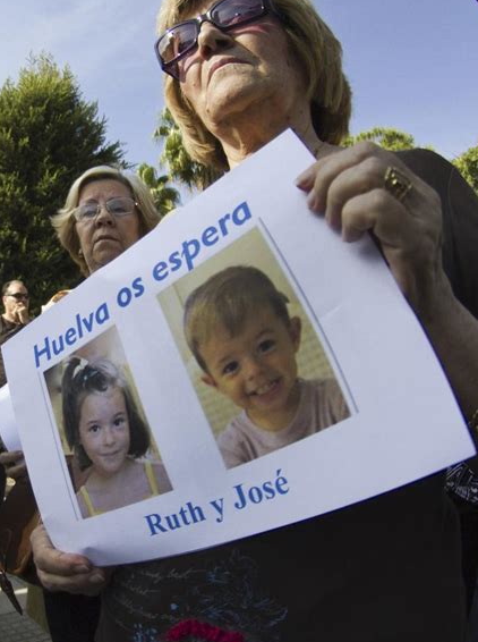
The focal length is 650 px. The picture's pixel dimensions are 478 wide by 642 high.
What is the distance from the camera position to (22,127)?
58.1ft

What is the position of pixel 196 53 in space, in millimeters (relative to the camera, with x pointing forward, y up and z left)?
(1047, 435, 69)

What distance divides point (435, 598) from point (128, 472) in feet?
1.31

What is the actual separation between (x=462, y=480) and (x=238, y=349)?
1.96 ft

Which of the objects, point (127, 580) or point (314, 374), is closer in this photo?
point (314, 374)

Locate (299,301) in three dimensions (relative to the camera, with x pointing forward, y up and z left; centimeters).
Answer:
(65, 2, -6)

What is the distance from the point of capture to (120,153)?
19.2 meters

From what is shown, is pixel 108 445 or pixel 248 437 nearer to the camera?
pixel 248 437

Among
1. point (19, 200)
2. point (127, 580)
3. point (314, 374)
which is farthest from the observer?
point (19, 200)

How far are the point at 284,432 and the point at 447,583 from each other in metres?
0.32

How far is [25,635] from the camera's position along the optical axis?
3.27 m

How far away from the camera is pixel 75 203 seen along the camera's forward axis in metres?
2.26

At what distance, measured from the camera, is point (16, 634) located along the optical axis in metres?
3.28

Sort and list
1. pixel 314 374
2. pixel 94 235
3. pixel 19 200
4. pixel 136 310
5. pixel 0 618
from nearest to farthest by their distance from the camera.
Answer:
pixel 314 374, pixel 136 310, pixel 94 235, pixel 0 618, pixel 19 200

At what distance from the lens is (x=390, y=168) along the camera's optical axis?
59cm

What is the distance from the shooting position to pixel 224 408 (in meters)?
0.69

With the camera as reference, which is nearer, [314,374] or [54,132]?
[314,374]

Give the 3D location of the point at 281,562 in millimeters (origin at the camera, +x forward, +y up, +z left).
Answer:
(780, -289, -51)

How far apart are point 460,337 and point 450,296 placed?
0.04m

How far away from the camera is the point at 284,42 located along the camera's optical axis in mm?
1067

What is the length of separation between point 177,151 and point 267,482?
23804 millimetres

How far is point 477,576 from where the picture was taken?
1.48m

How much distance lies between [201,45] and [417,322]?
663 mm
